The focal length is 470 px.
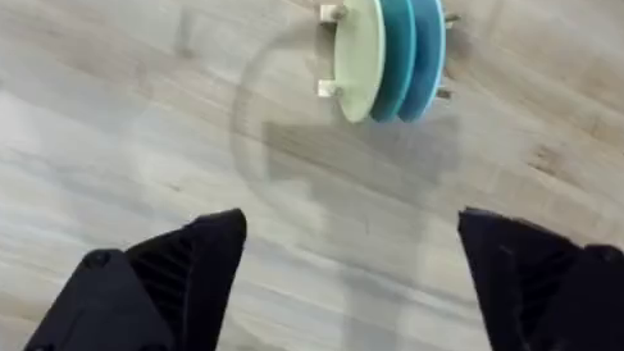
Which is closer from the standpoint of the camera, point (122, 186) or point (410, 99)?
point (410, 99)

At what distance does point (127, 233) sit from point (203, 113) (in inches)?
5.77

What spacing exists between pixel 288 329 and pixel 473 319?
0.218 meters

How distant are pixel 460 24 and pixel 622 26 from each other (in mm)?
174

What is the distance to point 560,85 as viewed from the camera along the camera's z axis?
476 millimetres

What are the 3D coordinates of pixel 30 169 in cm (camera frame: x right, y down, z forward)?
(-26.6, -0.5, 46.7)

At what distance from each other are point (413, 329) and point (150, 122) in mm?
365

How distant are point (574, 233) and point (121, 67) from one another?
0.512 metres

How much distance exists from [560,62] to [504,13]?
0.081 meters

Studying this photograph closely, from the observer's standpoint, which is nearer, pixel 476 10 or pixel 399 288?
pixel 476 10

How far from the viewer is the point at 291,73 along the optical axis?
45.8 centimetres

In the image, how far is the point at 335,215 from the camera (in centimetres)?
49.8

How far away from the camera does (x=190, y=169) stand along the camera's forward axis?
0.476 metres

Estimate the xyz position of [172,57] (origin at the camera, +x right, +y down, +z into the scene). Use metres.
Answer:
(-0.128, -0.110, 0.449)

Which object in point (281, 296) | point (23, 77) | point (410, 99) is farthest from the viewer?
point (281, 296)

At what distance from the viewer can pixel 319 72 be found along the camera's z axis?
0.459 metres

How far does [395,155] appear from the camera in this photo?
0.485 m

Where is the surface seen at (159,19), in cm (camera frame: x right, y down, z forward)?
(-13.7, -14.1, 44.0)

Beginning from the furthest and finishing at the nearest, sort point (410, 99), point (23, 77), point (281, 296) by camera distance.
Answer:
1. point (281, 296)
2. point (23, 77)
3. point (410, 99)

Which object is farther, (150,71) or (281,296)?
(281,296)

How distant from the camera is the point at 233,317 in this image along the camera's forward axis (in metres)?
0.519

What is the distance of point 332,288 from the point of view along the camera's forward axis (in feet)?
1.699

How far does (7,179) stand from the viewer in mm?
469
